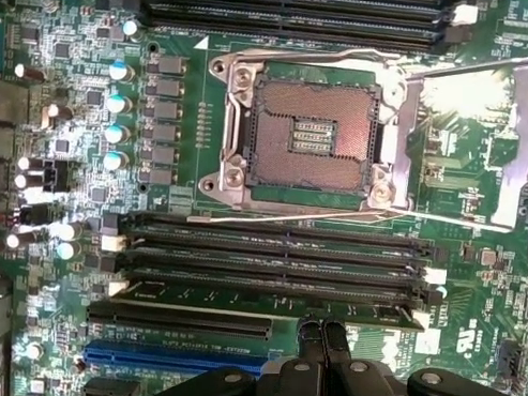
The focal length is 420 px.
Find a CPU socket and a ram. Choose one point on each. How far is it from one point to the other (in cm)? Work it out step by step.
CPU socket: at (308, 133), depth ≈ 19.9 cm
Ram: at (269, 294), depth ≈ 20.3 cm
Difference in the image plane ≈ 7.9 cm
Depth difference = 20.3 − 19.9 = 0.4 cm
Distance = √(difference in the image plane² + depth difference²) = √(7.9² + 0.4²) = 7.9 cm
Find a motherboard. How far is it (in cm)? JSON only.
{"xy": [484, 303], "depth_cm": 20.7}
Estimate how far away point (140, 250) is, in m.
0.201
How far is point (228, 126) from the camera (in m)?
0.199
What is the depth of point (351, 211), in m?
0.201
